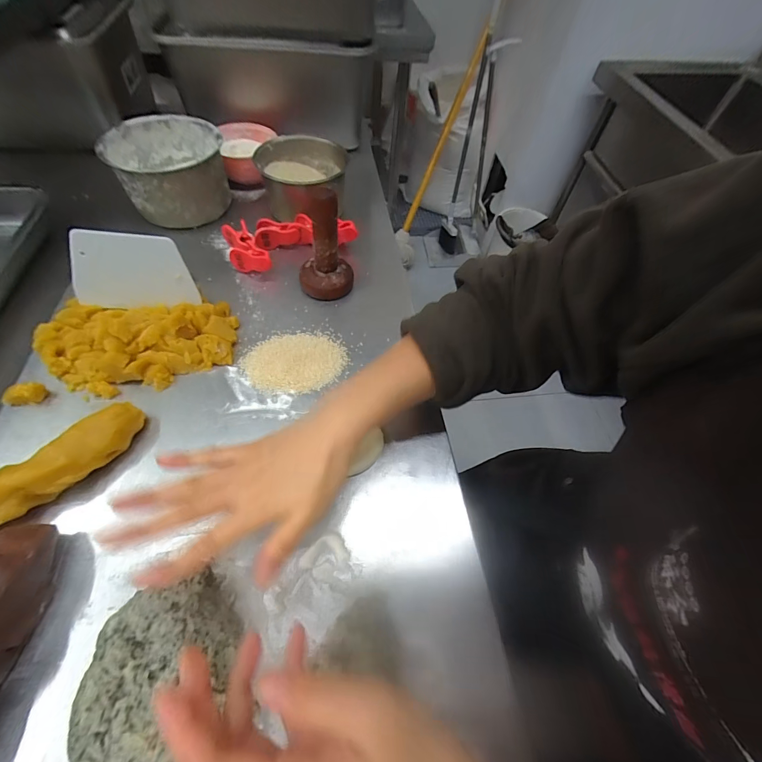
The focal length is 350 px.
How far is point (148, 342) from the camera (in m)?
0.36
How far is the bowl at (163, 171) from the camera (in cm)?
51.9
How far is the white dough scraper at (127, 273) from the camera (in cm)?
39.1
